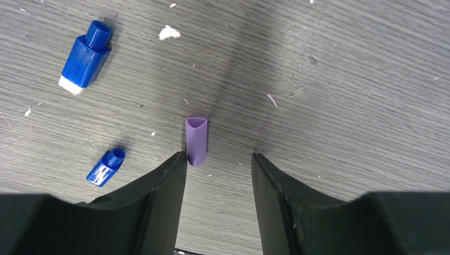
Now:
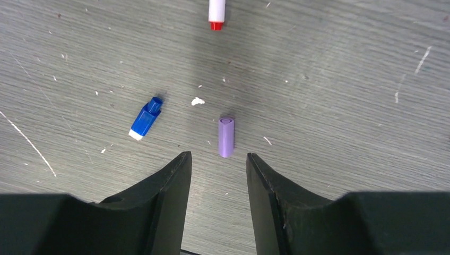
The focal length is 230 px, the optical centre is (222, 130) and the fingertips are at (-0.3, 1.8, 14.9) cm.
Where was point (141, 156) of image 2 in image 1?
[88, 121]
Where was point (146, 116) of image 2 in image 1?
[85, 53]
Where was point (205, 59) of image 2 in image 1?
out of view
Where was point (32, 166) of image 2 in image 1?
out of view
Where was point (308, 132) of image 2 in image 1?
[332, 87]
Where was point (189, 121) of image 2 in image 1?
[157, 67]
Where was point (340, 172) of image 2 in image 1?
[364, 147]
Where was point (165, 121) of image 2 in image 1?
[118, 66]
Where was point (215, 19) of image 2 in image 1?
out of view
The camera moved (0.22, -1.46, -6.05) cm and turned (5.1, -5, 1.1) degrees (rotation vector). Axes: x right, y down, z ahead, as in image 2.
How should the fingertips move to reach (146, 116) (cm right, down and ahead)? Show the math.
Match in image 1: (85, 53)
Lens distortion: small
With the camera's turn undone = (85, 53) rotated by (-5.1, 5, -1.1) degrees = (113, 80)
Parallax in y = 80 - 116 = -36 px
Pixels from centre = 80 - 130 = -50 px
Depth = (focal length · move down - pixels from centre · move ahead) / parallax = (230 · (-1.46) - (-50) · (-6.05)) / (-36) = (-335.8 - 302.5) / (-36) = -638.3 / (-36) = 17.7 cm
Right of the camera = (x - centre x) · depth / focal length = (146 - 222) · 17.7 / 230 = -5.8 cm
Down from the camera = (y - centre y) · depth / focal length = (116 - 130) · 17.7 / 230 = -1.1 cm
Offset = (right, down, depth) - fingertips = (-5.8, -1.1, 17.7) - (-0.3, 1.8, 14.9) = (-5.5, -2.9, 2.8) cm
Between the fingers? no
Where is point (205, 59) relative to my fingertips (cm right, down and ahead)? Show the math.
Match in image 1: out of view, so can't triangulate
Depth ≈ 16.2 cm
Right of the camera = (x - centre x) · depth / focal length = (205 - 222) · 16.2 / 230 = -1.2 cm
Down from the camera = (y - centre y) · depth / focal length = (59 - 130) · 16.2 / 230 = -5.0 cm
Offset = (right, down, depth) - fingertips = (-1.2, -5.0, 16.2) - (-0.3, 1.8, 14.9) = (-0.9, -6.8, 1.3) cm
Between the fingers? no
